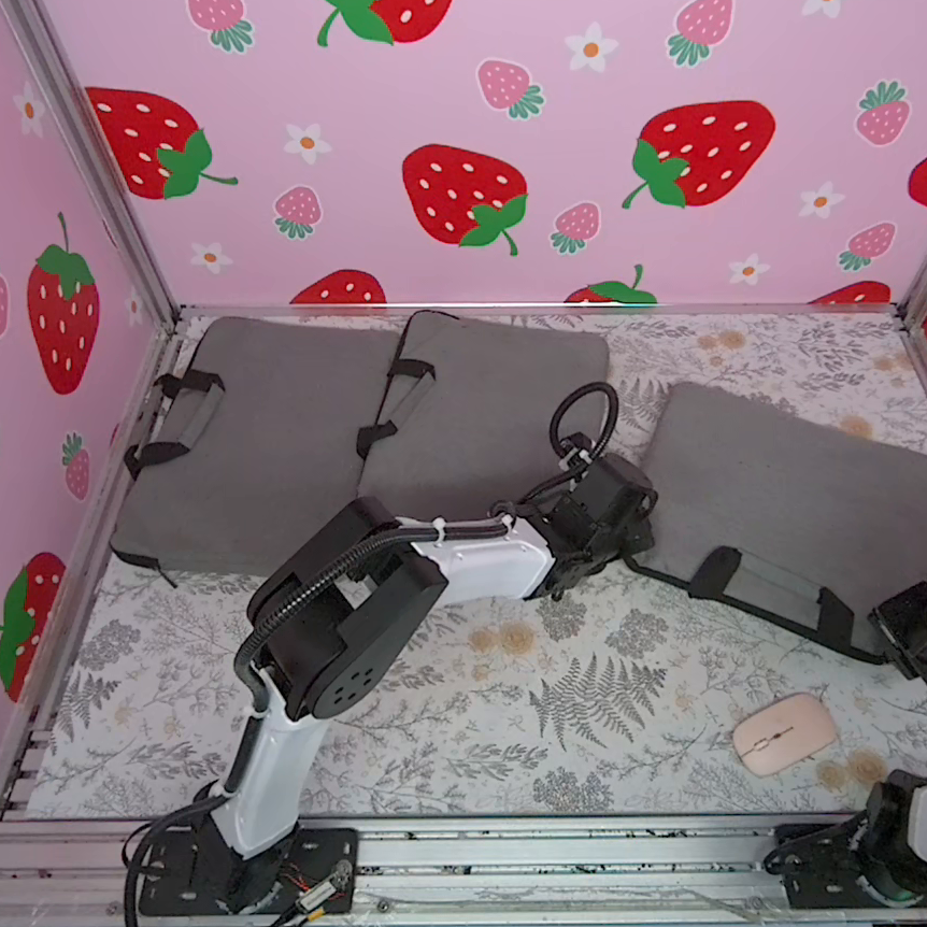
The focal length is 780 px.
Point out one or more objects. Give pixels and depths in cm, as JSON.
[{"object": "pink computer mouse", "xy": [772, 738], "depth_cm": 81.3}]
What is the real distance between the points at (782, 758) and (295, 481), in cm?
63.8
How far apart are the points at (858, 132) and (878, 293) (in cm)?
32.2
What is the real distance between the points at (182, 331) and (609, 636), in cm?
79.5
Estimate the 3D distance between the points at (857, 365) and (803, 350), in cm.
7.9
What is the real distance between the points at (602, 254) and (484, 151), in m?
0.25
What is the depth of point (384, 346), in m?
1.17
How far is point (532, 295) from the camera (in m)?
1.27
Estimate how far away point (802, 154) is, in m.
1.08
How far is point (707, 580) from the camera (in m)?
0.91
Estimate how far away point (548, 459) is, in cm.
86.8
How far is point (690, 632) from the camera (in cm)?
91.0
